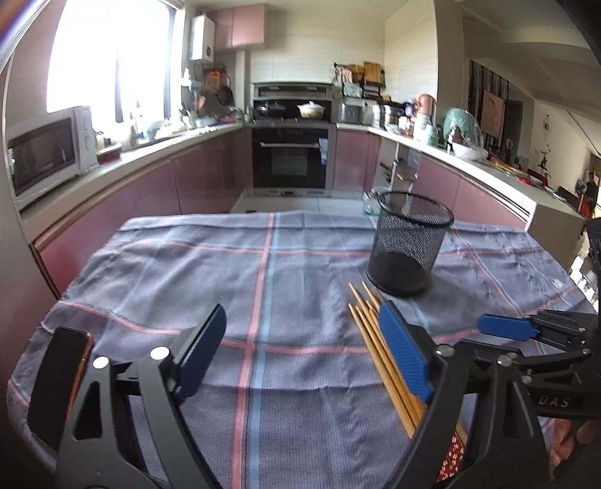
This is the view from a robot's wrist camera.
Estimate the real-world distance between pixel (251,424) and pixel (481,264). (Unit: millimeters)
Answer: 382 millimeters
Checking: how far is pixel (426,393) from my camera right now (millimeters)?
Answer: 60 millimeters
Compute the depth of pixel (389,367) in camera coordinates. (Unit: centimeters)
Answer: 16.7 centimeters
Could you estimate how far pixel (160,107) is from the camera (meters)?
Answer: 1.634 meters
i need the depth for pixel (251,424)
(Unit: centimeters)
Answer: 12.6 centimeters
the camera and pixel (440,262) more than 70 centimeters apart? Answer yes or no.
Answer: No
